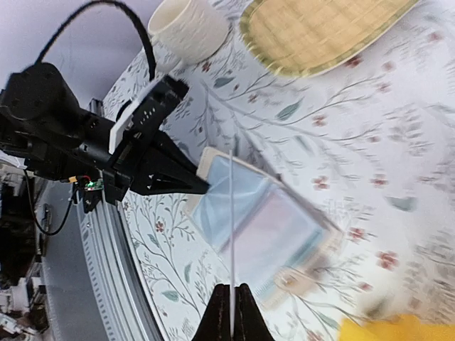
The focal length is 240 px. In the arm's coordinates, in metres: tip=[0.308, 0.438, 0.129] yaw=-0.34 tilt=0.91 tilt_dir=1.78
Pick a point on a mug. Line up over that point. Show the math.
Mug: pixel (188, 26)
Where the gripper would land: (314, 261)
Error right in the image ≈ -0.101 m
Error up in the image ≈ 0.286 m
Image right, in the arm's axes = (cos(yaw), sin(yaw)) = (cos(-0.34), sin(-0.34)) = (0.943, -0.333)
Image up, in the arm's axes = (-sin(yaw), cos(yaw)) = (0.333, 0.943)
Move = error right × image right + error up × image up = -0.101 × (0.943, -0.333) + 0.286 × (0.333, 0.943) = (0.000, 0.303) m
New position = tip + move = (0.308, 0.438) + (0.000, 0.303) = (0.308, 0.741) m
Distance to move = √(0.000² + 0.303²) = 0.303 m
Lined up before the move (within 0.02 m)? 0.303 ≥ 0.02, so no
